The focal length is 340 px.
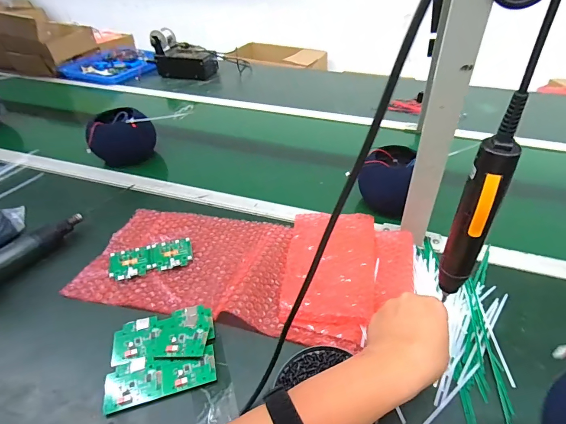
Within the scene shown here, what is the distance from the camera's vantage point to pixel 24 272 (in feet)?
1.73

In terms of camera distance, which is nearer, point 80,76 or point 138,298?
point 138,298

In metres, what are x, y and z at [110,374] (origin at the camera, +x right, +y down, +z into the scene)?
(-0.194, 0.186, 0.409)

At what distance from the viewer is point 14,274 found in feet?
1.70

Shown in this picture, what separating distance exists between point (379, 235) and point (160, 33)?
1084mm

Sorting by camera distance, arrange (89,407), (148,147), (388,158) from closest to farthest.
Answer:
(89,407)
(388,158)
(148,147)

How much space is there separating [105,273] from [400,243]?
1.468ft

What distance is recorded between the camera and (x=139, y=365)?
1.362ft

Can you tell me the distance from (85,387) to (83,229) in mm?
277

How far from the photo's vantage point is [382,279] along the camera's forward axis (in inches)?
18.82

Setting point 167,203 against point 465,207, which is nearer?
point 465,207

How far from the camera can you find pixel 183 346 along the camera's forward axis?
1.382 feet

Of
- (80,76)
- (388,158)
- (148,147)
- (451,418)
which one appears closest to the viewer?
(451,418)

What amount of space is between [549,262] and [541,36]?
1.425 ft

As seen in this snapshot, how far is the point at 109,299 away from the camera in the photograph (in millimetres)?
493

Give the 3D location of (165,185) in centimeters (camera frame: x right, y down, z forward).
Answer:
(-23.2, -5.3, 70.8)

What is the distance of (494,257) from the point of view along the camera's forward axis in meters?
0.52

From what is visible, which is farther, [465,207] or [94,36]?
[94,36]

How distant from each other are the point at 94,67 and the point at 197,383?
1.28 m

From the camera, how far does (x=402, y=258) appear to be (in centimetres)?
48.8

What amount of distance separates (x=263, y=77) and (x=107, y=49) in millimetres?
610

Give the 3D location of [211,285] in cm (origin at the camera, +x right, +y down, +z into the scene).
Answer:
(-10.2, 10.7, 50.4)

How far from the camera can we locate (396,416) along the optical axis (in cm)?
35.3
